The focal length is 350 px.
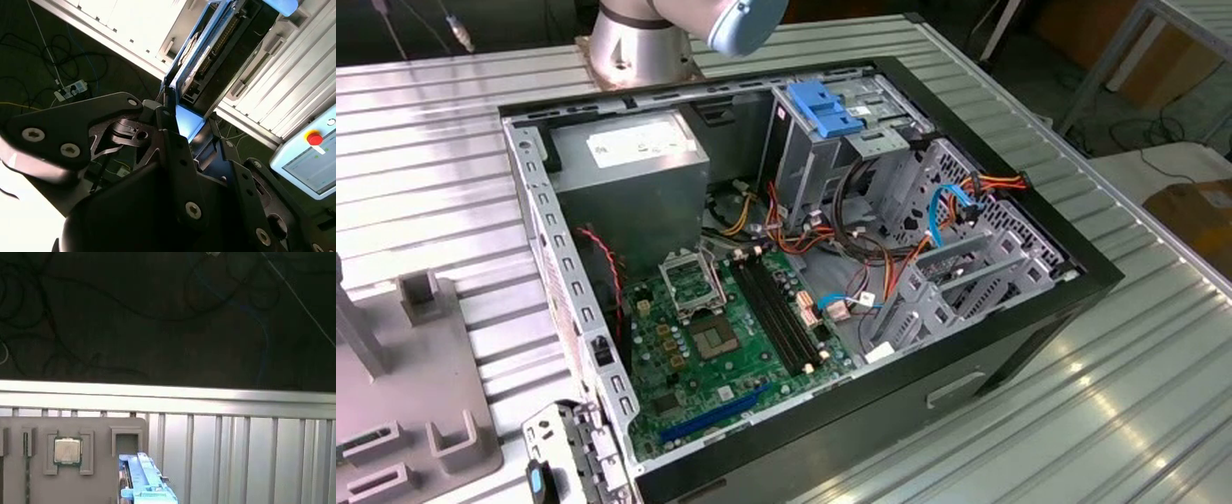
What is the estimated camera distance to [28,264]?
4.177ft

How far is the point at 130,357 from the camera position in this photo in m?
1.314

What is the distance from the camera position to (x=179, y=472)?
481 mm

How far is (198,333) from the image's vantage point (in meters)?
1.360

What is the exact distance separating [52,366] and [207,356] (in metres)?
0.582

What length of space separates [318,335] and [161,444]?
1.145 m

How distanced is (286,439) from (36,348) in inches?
39.90

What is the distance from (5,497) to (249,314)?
116.1 cm

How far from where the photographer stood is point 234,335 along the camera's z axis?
138.2 cm

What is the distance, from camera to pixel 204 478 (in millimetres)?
486

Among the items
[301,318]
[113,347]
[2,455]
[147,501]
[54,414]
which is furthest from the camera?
[301,318]

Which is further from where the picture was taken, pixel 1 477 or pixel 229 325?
pixel 229 325

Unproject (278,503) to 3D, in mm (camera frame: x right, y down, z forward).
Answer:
(155, 177, 501)

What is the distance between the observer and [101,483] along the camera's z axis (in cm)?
45.6

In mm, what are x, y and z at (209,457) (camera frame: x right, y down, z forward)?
(57, 111, 489)

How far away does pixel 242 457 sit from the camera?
497 mm

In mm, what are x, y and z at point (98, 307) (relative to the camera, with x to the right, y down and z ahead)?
(-256, -259, 1303)

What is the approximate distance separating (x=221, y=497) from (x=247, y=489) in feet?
0.129

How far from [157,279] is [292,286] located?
0.513 metres

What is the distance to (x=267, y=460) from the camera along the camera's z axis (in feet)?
1.648

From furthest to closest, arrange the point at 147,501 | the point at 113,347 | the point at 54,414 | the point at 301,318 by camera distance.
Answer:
1. the point at 301,318
2. the point at 113,347
3. the point at 54,414
4. the point at 147,501

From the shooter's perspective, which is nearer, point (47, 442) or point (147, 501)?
point (147, 501)

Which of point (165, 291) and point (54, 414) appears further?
point (165, 291)
